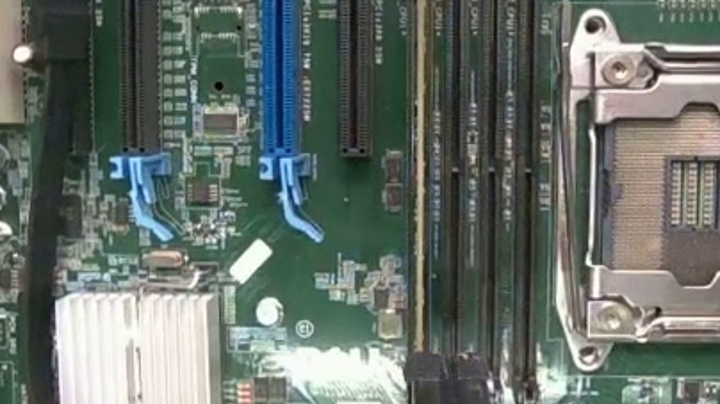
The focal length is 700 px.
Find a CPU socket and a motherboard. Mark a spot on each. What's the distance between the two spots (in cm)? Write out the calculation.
CPU socket: pixel (690, 169), depth ~ 19.7 cm
Motherboard: pixel (485, 41), depth ~ 19.7 cm
Offset in the image plane ~ 6.8 cm
Depth offset = 19.7 - 19.7 = 0.0 cm
Distance = sqrt(offset in the image plane**2 + depth offset**2) = sqrt(6.8**2 + 0.0**2) = 6.8 cm
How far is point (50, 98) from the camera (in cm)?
18.4
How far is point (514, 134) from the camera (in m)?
0.198
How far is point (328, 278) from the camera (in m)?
0.204
